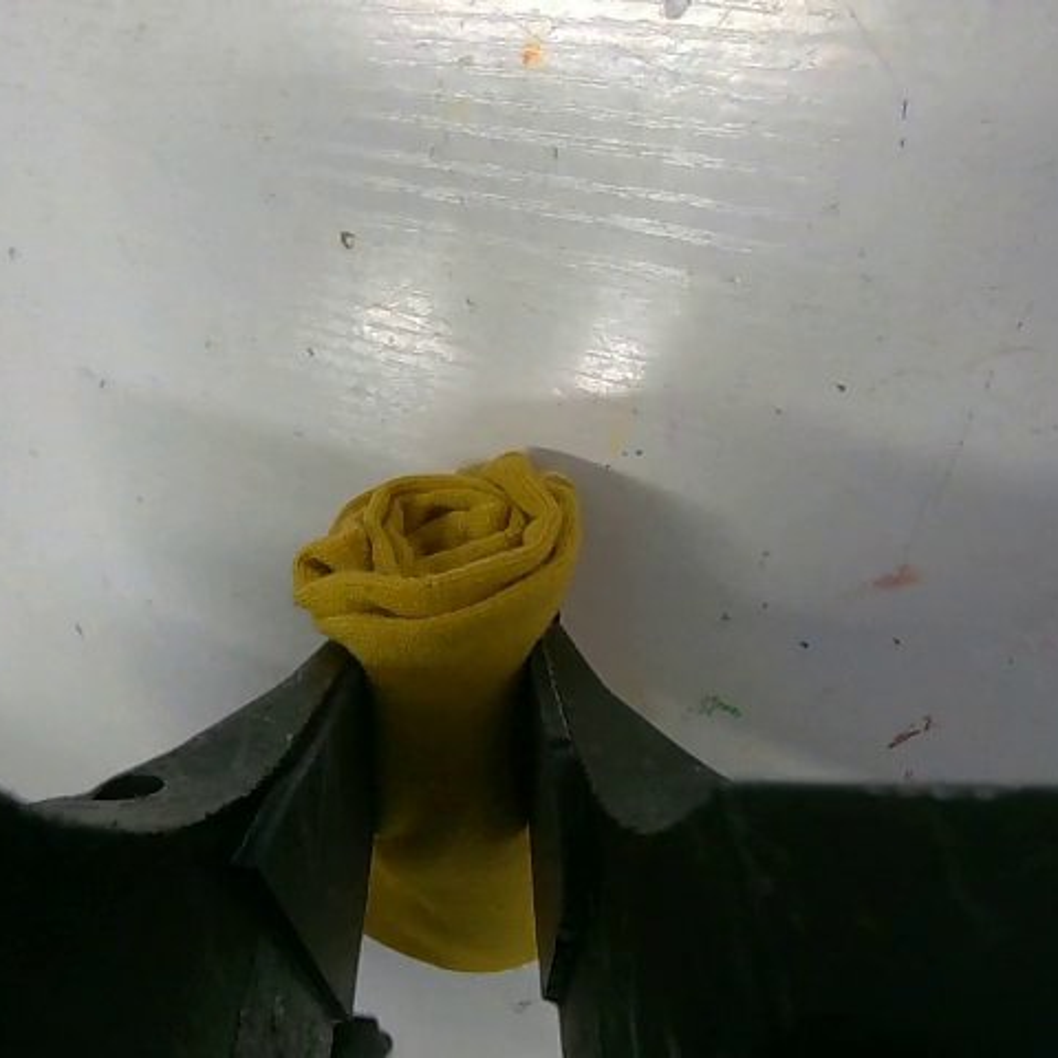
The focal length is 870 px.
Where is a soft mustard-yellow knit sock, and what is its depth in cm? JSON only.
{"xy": [437, 578], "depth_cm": 11.7}
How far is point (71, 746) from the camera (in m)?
0.259
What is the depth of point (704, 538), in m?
0.140
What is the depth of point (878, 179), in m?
0.110
